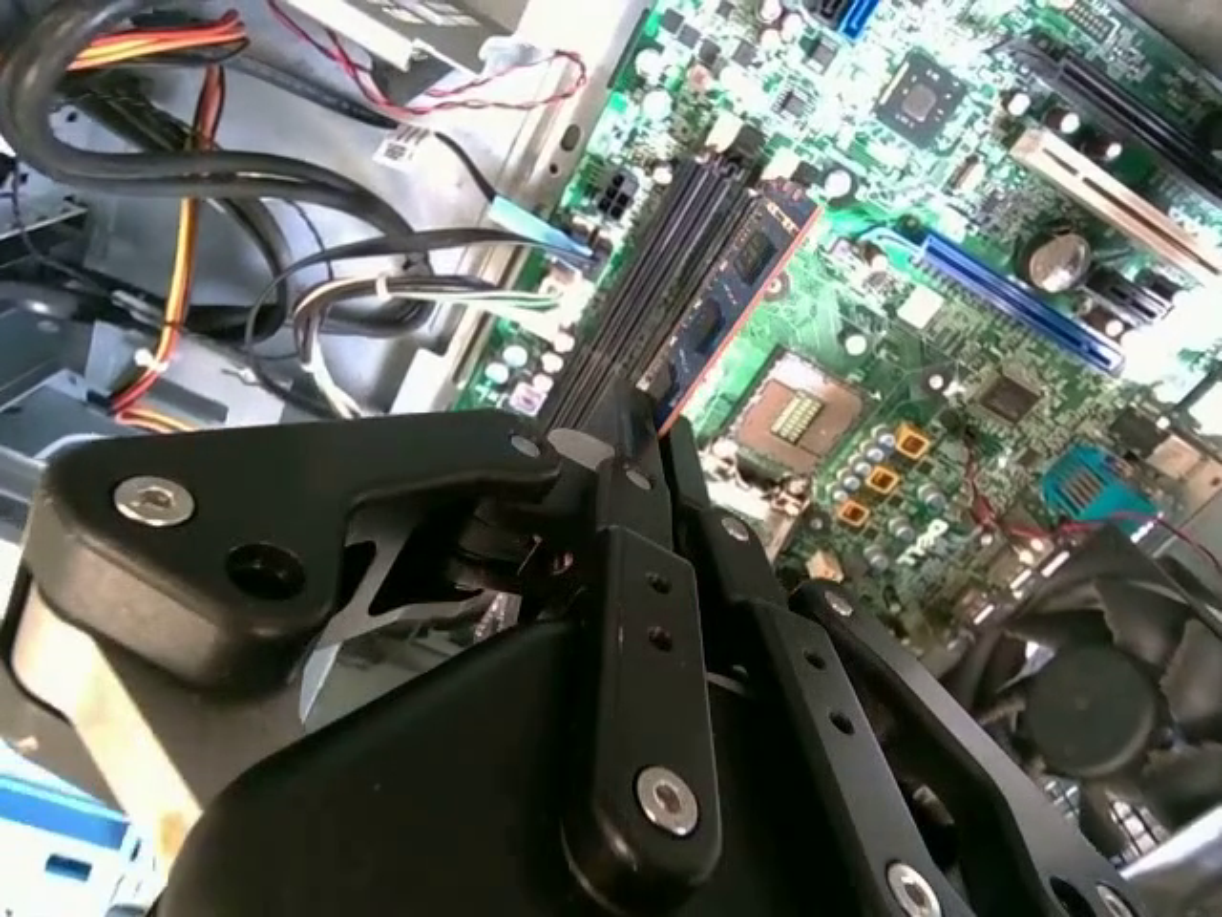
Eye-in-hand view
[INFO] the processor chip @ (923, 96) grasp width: 0.022 meters
